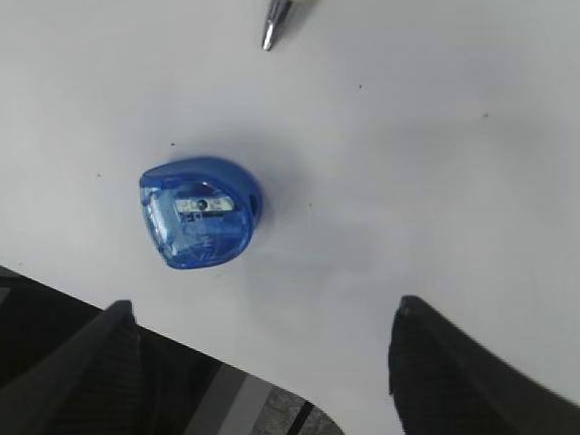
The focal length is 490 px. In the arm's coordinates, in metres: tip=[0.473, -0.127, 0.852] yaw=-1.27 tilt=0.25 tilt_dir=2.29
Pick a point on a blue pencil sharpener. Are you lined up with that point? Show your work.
Blue pencil sharpener: at (201, 203)
Going straight down, the gripper lands at: (297, 196)
Offset right in the image ≈ -0.030 m
Offset up in the image ≈ 0.002 m
Image right, in the arm's axes = (cos(yaw), sin(yaw)) = (cos(-1.27), sin(-1.27)) = (0.296, -0.955)
Image up, in the arm's axes = (-sin(yaw), cos(yaw)) = (0.955, 0.296)
Move = offset right × image right + offset up × image up = -0.030 × (0.296, -0.955) + 0.002 × (0.955, 0.296) = (-0.007, 0.029) m
Goal = tip + move = (0.473, -0.127) + (-0.007, 0.029) = (0.466, -0.098) m
Distance to move = √((-0.007)² + 0.029²) = 0.030 m
Lined up (within 0.02 m)? 0.030 ≥ 0.02, so no
